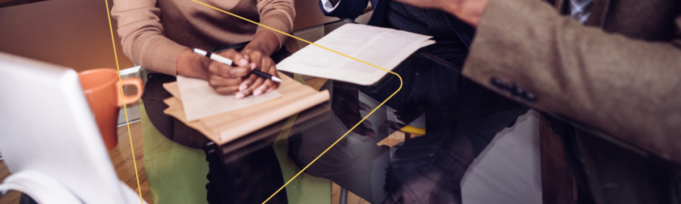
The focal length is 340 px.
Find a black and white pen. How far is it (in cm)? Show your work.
Pixel: (232, 64)
Opposite edges: (191, 49), (281, 81)
Size in the image = √((281 - 191)² + (81 - 49)²) = 96 px
Physical size ≈ 15.6 cm
Distance = focal length × physical size / size in the image = 340 × 15.6 / 96 = 55.2 cm
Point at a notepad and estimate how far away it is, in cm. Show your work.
Pixel: (249, 113)
Opposite edges: (163, 112), (328, 98)
Size in the image = √((328 - 163)² + (112 - 98)²) = 166 px
Physical size ≈ 23.0 cm
Distance = focal length × physical size / size in the image = 340 × 23.0 / 166 = 47.1 cm
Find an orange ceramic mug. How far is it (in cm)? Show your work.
Pixel: (106, 99)
Opposite edges: (103, 68), (112, 148)
Size in the image = √((112 - 103)² + (148 - 68)²) = 81 px
Physical size ≈ 10.5 cm
Distance = focal length × physical size / size in the image = 340 × 10.5 / 81 = 44.1 cm
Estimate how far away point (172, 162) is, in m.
0.447
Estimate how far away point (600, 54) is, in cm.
37.0
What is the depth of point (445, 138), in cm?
60.3
